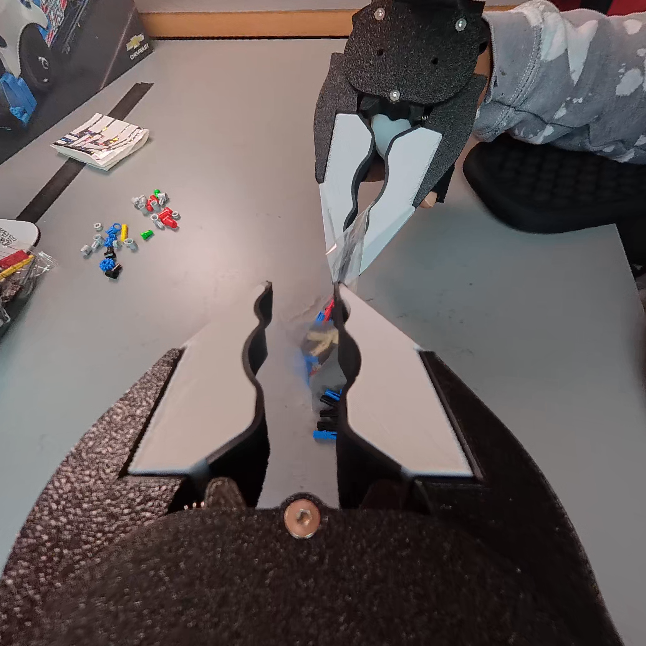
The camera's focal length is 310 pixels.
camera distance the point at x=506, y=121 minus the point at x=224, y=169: -10.4 centimeters
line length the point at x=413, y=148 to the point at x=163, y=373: 17.8 centimeters
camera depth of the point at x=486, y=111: 24.6 centimeters
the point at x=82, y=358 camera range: 24.6 centimeters
